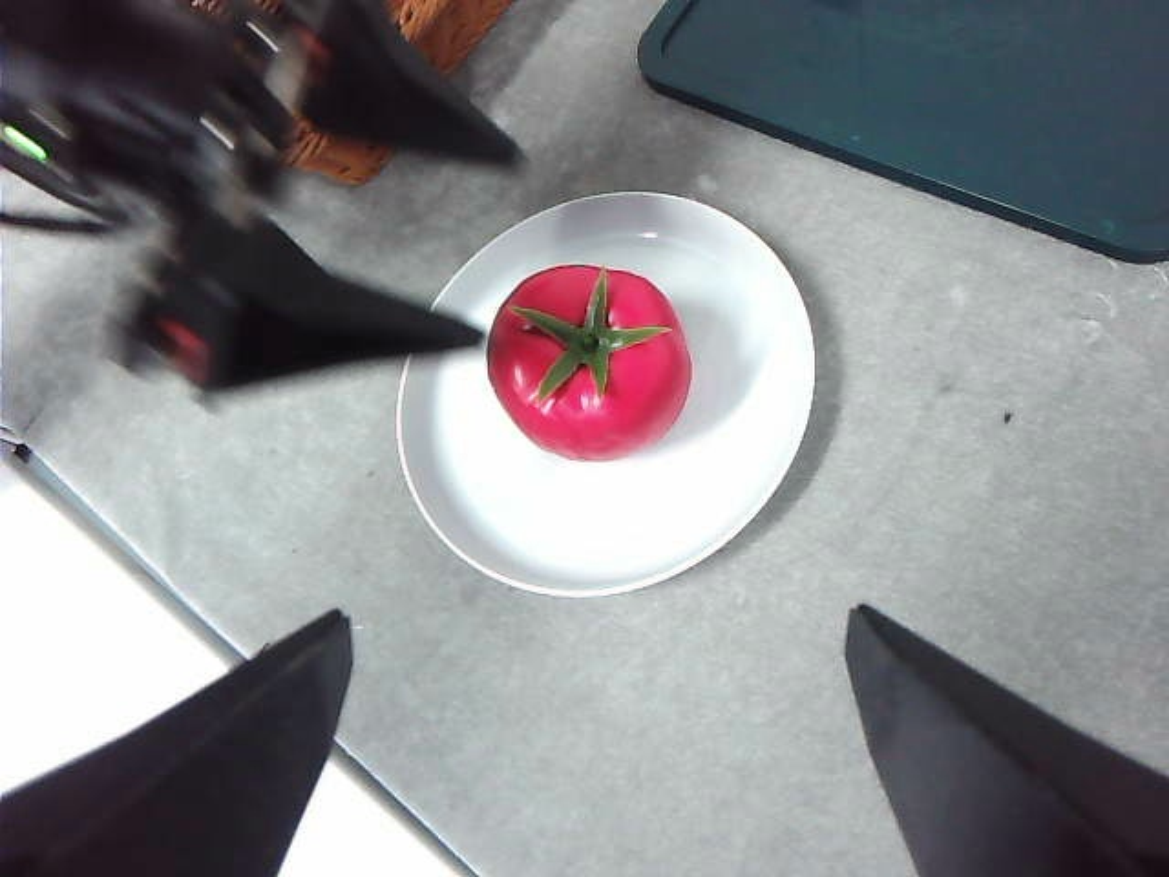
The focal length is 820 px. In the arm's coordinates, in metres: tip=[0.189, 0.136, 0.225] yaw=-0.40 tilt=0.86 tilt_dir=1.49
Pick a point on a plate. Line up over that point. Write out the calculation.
Plate: at (554, 525)
Going straight down, the gripper lands at: (788, 742)
Gap right in the picture ≈ -0.089 m
Gap up in the picture ≈ 0.087 m
Picture right, in the arm's axes = (cos(yaw), sin(yaw)) = (cos(-0.40), sin(-0.40)) = (0.921, -0.389)
Picture up, in the arm's axes = (-sin(yaw), cos(yaw)) = (0.389, 0.921)
Move = gap right × picture right + gap up × picture up = -0.089 × (0.921, -0.389) + 0.087 × (0.389, 0.921) = (-0.048, 0.115) m
Target = tip + move = (0.189, 0.136) + (-0.048, 0.115) = (0.141, 0.251) m
Length of the move = √((-0.048)² + 0.115²) = 0.125 m
Already lined up (within 0.02 m)? 0.125 ≥ 0.02, so no
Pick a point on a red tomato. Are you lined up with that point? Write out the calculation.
Red tomato: at (587, 346)
Going straight down, the gripper lands at: (788, 742)
Gap right in the picture ≈ -0.050 m
Gap up in the picture ≈ 0.132 m
Picture right, in the arm's axes = (cos(yaw), sin(yaw)) = (cos(-0.40), sin(-0.40)) = (0.921, -0.389)
Picture up, in the arm's axes = (-sin(yaw), cos(yaw)) = (0.389, 0.921)
Move = gap right × picture right + gap up × picture up = -0.050 × (0.921, -0.389) + 0.132 × (0.389, 0.921) = (0.005, 0.141) m
Target = tip + move = (0.189, 0.136) + (0.005, 0.141) = (0.194, 0.277) m
Length of the move = √(0.005² + 0.141²) = 0.141 m
Lined up (within 0.02 m)? 0.141 ≥ 0.02, so no
